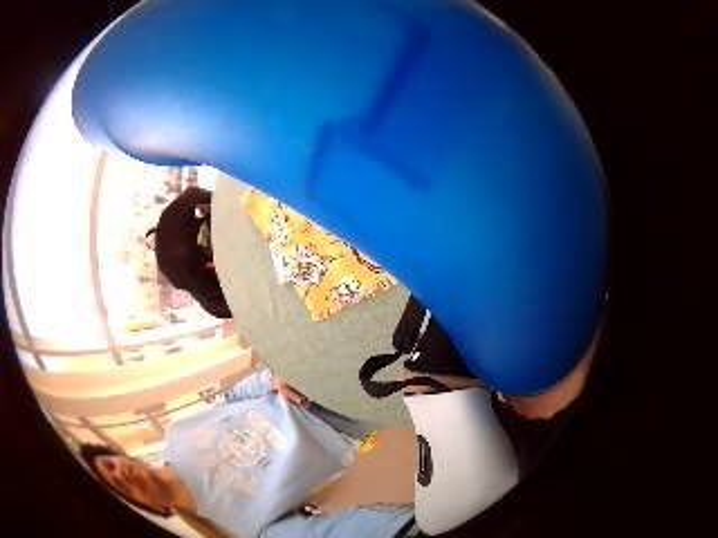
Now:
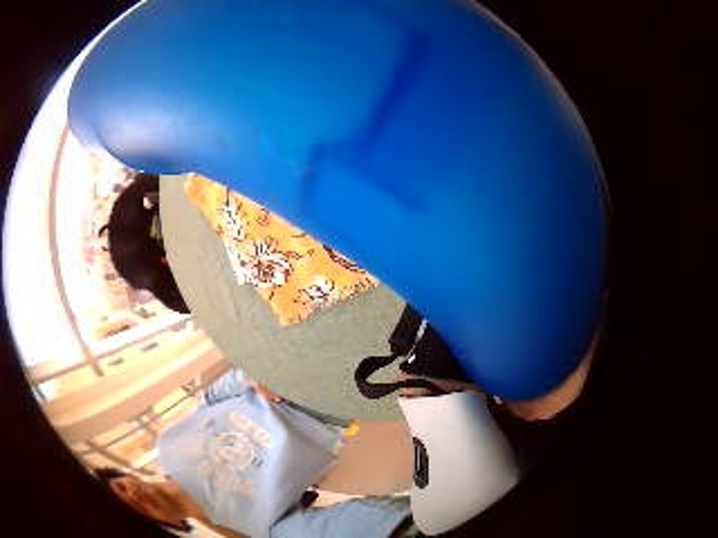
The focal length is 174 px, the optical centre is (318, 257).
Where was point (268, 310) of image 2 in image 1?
[302, 306]
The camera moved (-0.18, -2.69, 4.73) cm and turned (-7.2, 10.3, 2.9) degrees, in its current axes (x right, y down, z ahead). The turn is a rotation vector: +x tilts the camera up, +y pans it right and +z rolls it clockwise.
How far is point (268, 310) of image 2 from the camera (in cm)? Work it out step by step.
Same point in image 1: (302, 306)
Lens distortion: small
Corrected for the turn = (302, 306) rotated by (7.2, -10.3, -2.9) degrees = (272, 286)
Parallax in y = 286 - 310 = -24 px
Pixels from centre = 286 - 257 = 29 px
Depth = (focal length * move down - pixels from centre * move ahead) / parallax = (174 * (-2.69) - 29 * 4.73) / (-24) = (-468.06 - 137.17) / (-24) = -605.23 / (-24) = 25.2 cm
